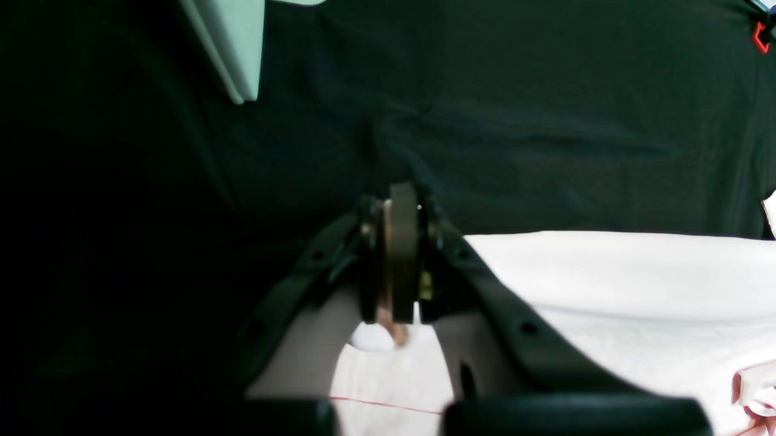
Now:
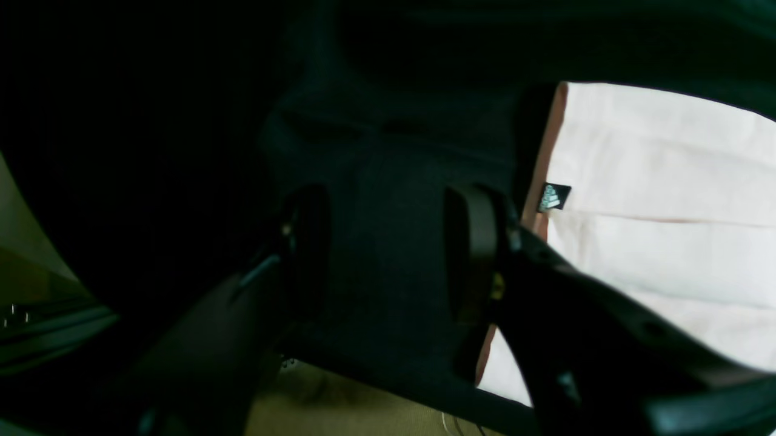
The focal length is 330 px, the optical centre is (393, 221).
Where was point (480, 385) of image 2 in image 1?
out of view
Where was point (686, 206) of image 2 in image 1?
[441, 395]
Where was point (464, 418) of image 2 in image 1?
out of view
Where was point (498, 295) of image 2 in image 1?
on the gripper
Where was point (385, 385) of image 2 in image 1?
out of view
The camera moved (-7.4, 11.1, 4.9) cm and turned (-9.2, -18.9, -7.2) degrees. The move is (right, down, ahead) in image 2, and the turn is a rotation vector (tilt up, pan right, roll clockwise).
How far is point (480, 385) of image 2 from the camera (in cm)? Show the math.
Match in image 1: out of view, so can't triangulate
Estimated depth ≈ 21.9 cm
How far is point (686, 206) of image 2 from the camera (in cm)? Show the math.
Match in image 1: (441, 395)
Lens distortion: small
Corrected for the turn = (441, 395) rotated by (9.2, 18.9, 7.2) degrees = (533, 356)
Shift in x = 533 - 686 = -153 px
Pixels from centre = 533 - 393 = 140 px
Depth = (focal length × move right - pixels from centre × move ahead) / shift = (330 × (-7.4) - 140 × 4.9) / (-153) = (-2442 - 686) / (-153) = -3128 / (-153) = 20.4 cm
